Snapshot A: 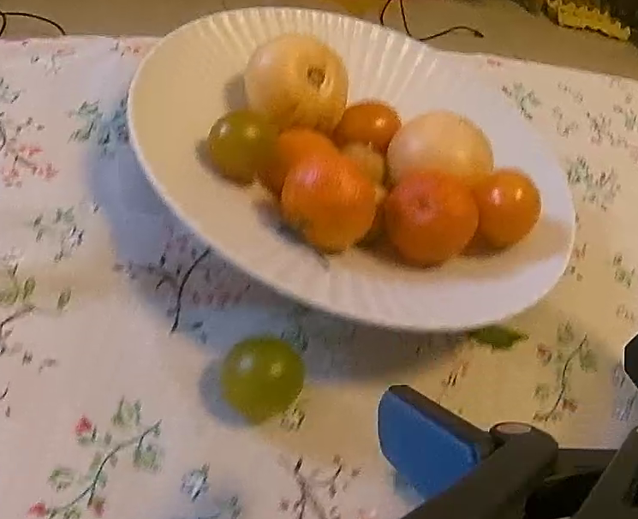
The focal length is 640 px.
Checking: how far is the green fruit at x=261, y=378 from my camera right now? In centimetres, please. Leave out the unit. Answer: 20.9
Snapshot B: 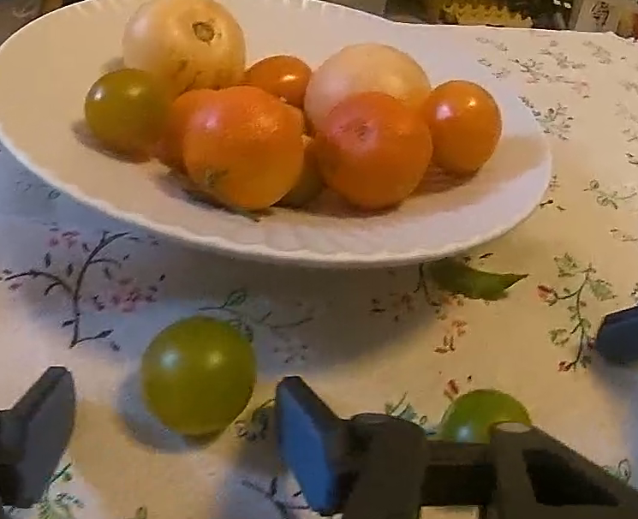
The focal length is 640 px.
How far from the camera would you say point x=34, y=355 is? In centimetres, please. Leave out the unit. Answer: 16.1
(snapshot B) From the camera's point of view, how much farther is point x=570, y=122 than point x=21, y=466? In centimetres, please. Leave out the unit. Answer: 25.6
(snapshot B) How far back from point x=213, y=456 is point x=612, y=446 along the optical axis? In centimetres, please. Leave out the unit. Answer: 2.7
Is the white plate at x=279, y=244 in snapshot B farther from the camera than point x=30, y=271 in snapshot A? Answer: No
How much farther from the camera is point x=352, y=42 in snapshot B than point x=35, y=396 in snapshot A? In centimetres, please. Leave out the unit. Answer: 10.0
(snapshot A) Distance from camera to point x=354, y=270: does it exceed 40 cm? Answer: No
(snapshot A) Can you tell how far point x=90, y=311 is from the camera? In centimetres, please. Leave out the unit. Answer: 22.7
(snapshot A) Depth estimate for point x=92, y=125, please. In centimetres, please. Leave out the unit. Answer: 29.0
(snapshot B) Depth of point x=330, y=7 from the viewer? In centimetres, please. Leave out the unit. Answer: 30.7
